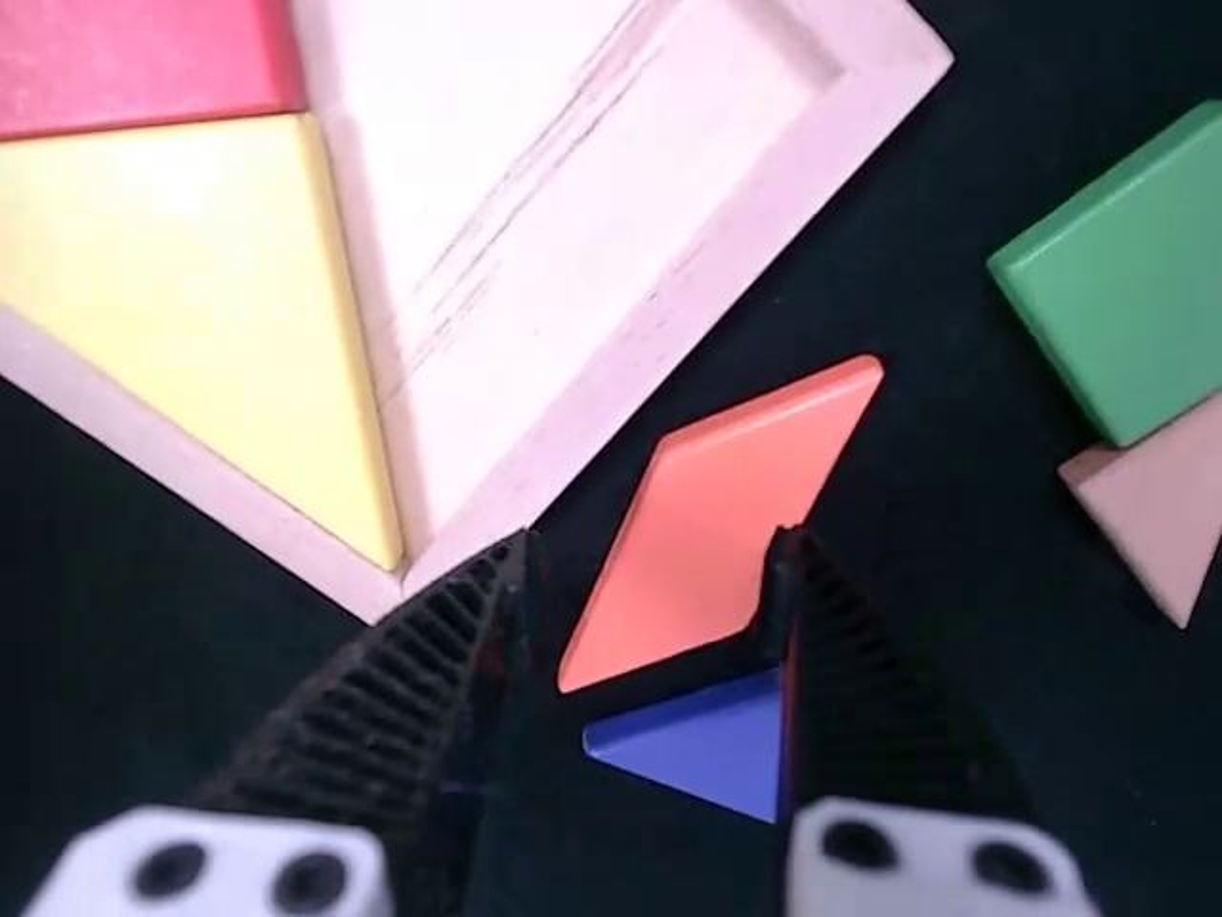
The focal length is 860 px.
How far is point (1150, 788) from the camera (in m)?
0.167
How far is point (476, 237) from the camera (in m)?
0.129
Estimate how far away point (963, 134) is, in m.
0.124
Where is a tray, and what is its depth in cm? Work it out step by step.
Position in the image: (883, 73)
Endpoints: (298, 38), (658, 383)
Size in the image = √((658 − 298)² + (383 − 38)²) = 499 px
Physical size ≈ 6.9 cm
Depth = focal length × physical size / size in the image = 860 × 6.9 / 499 = 11.9 cm
